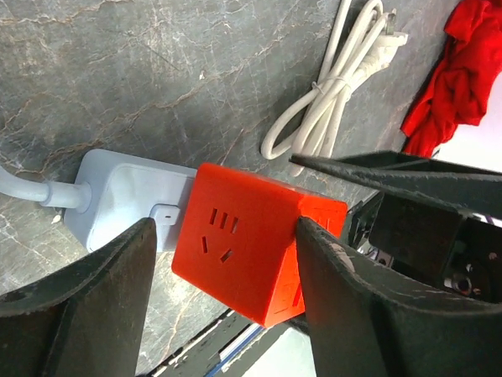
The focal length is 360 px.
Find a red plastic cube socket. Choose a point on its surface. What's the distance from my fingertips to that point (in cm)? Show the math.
Where the fingertips would meet: at (224, 222), depth ≈ 14.9 cm
Red plastic cube socket: at (237, 251), depth ≈ 16.1 cm
Forward = object depth - fingertip depth = 16.1 - 14.9 = 1.2 cm
Right of the fingertips ≈ 0.5 cm
Down from the fingertips ≈ 1.5 cm
Total distance = √(forward² + right² + down²) = √(1.2² + 0.5² + 1.5²) = 2.0 cm
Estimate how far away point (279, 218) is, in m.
0.151
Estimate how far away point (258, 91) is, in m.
0.246
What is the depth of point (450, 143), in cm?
74.8
